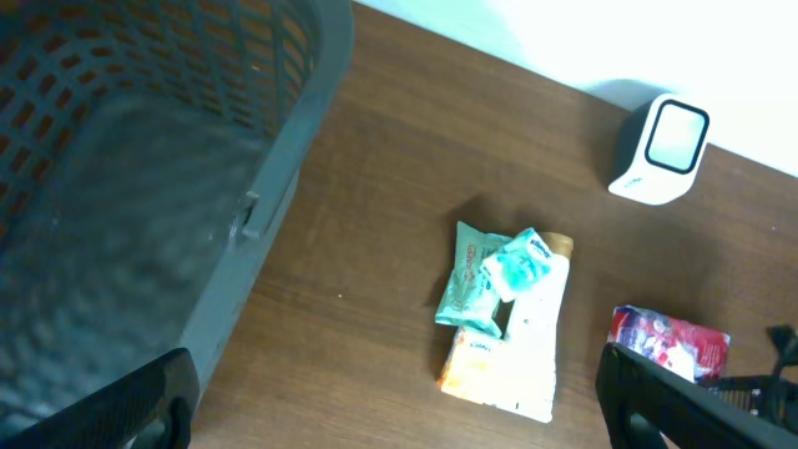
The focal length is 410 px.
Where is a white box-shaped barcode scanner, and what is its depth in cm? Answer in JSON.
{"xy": [663, 130], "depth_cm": 51.0}
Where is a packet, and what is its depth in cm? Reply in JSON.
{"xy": [469, 303], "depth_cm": 46.0}
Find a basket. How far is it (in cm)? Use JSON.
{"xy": [167, 94], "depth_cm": 44.2}
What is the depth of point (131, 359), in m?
0.394
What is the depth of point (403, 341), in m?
0.474
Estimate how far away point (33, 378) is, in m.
0.377
